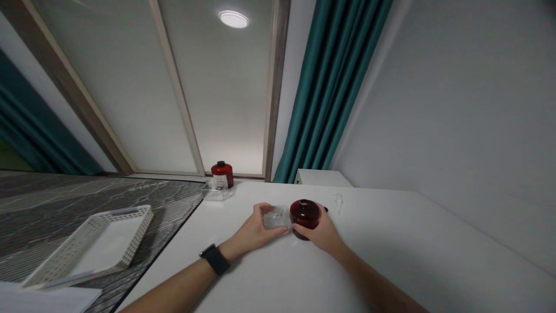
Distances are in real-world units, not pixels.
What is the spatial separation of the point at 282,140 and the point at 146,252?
1138mm

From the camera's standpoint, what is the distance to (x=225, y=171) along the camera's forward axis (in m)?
0.510

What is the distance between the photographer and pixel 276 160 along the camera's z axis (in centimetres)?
143.2

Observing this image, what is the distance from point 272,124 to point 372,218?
43.23 inches

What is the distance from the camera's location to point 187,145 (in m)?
1.546

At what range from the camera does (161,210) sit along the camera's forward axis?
645 millimetres

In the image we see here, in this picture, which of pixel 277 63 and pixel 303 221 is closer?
pixel 303 221

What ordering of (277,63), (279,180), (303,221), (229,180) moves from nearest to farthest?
(303,221), (229,180), (277,63), (279,180)

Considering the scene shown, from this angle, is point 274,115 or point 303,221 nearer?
point 303,221

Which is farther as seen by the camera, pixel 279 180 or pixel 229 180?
pixel 279 180

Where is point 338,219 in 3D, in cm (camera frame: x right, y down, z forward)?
(19.7, 26.3, 44.0)

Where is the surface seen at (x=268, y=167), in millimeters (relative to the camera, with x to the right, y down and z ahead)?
(-99, 129, 1543)

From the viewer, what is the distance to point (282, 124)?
46.41 inches

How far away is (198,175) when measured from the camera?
1.871m

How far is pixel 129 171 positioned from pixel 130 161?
0.283 metres

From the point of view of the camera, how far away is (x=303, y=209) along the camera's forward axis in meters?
0.330

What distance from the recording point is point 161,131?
1412 mm

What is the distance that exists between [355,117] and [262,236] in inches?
50.35

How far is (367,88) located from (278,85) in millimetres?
654

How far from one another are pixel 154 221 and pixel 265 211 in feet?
1.881

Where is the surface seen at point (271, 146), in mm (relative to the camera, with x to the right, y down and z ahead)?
(-67, -159, 1376)

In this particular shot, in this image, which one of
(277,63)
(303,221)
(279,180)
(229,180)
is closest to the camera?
(303,221)

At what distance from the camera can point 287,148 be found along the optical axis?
1268mm
